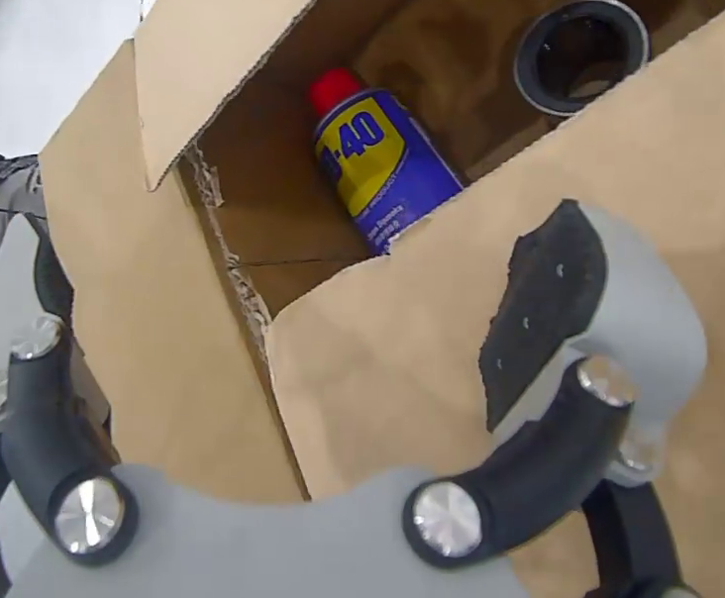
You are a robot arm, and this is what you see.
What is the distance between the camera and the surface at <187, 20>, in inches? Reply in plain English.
The surface at <187, 20> is at a depth of 8 in.
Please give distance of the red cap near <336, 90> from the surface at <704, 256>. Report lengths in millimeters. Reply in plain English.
The 3D distance between the red cap near <336, 90> and the surface at <704, 256> comes to 229 mm.
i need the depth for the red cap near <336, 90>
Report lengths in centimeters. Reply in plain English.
From the lens, the red cap near <336, 90> is about 28 cm away.
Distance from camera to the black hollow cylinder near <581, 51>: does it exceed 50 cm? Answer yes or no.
no
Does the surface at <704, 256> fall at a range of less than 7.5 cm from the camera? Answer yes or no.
no
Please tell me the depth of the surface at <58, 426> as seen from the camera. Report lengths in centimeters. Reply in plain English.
In this image, the depth of the surface at <58, 426> is roughly 7 cm.
